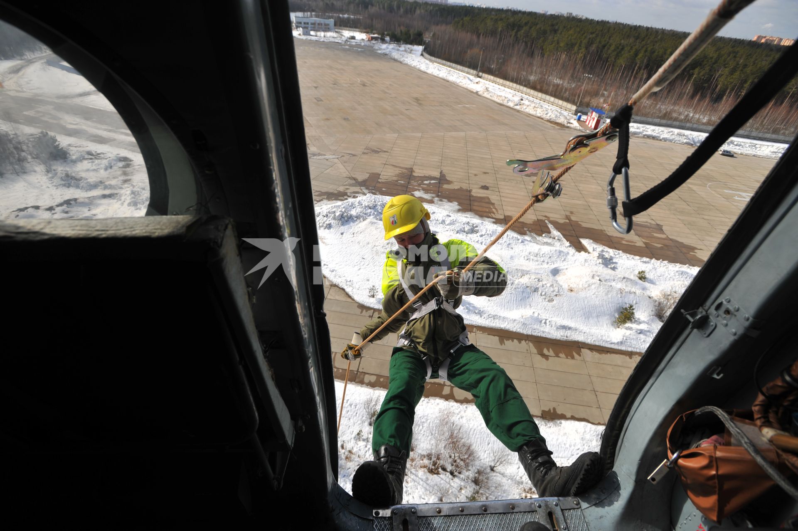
From where the picture was taken, the green trousers at pixel <462, 377> is about 188.8cm away.
The safety harness at pixel <424, 311> sits 195.0cm from the camera.
Checking the black leather boot at pixel <558, 474> against the brown leather bag at pixel <718, 469>, the farther from the camera turns out to be the black leather boot.
The estimated distance from the green trousers at pixel <462, 377> to the brown leather bag at pixel <718, 469> is 96.3cm.
